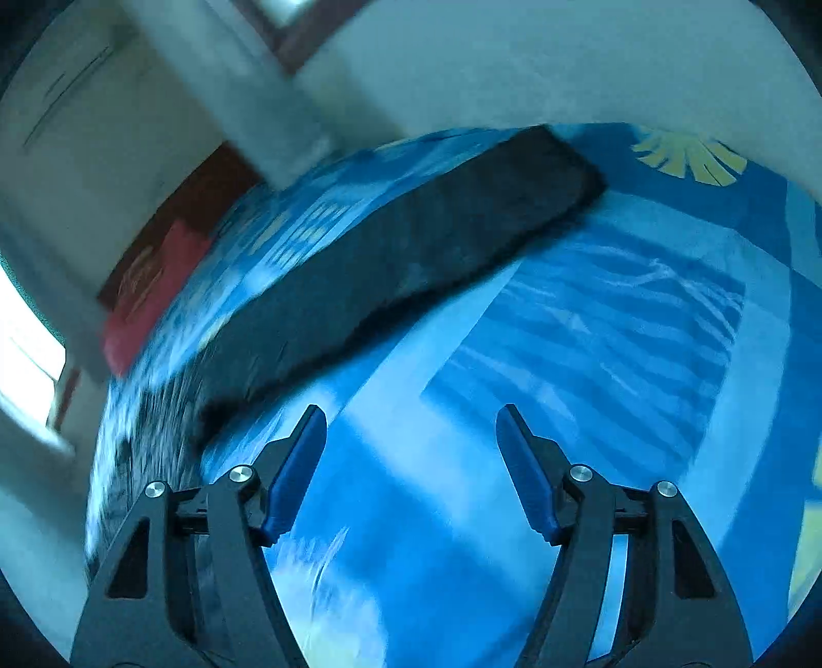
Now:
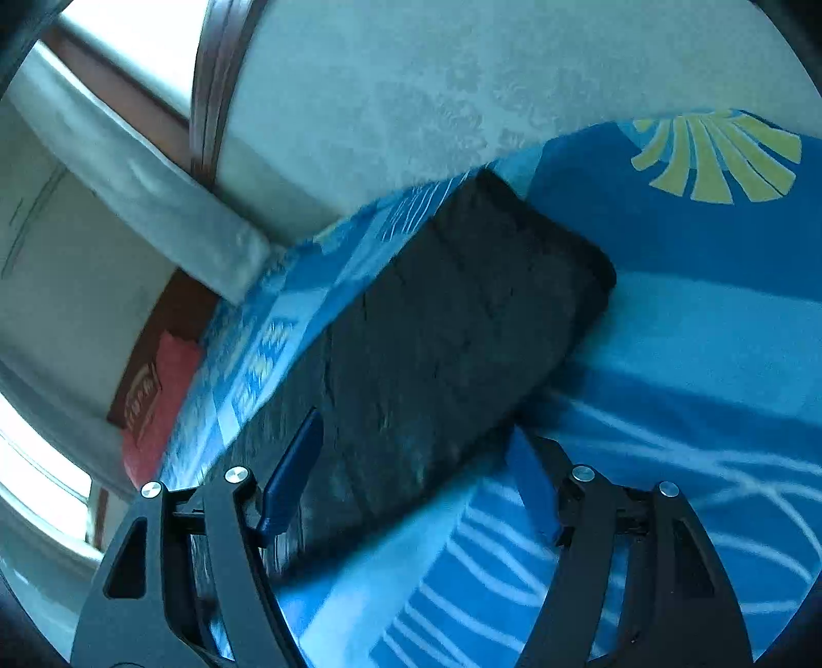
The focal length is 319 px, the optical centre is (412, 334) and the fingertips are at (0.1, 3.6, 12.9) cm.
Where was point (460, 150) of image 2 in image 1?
[523, 113]
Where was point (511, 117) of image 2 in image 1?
[565, 103]
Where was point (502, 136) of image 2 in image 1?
[556, 112]
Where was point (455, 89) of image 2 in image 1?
[538, 74]
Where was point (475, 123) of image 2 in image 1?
[541, 99]
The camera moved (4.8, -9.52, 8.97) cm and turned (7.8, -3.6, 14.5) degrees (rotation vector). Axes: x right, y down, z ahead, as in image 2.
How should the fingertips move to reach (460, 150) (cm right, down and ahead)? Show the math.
Same point in image 1: (523, 113)
Lens distortion: too large to triangulate
Depth ~ 24.4 cm
Right of the camera ~ 4.1 cm
Down from the camera ~ -16.1 cm
Offset = (right, down, depth) - fingertips = (4.1, -16.1, 24.4) - (0.1, 3.6, 12.9) = (4.0, -19.7, 11.5) cm
Would the fingertips close on that exact spot? no
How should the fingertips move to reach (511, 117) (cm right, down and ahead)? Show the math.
Same point in image 1: (565, 103)
Lens distortion: too large to triangulate
Depth ~ 18.6 cm
Right of the camera ~ 7.3 cm
Down from the camera ~ -15.9 cm
Offset = (right, down, depth) - fingertips = (7.3, -15.9, 18.6) - (0.1, 3.6, 12.9) = (7.2, -19.5, 5.7) cm
Would the fingertips close on that exact spot? no
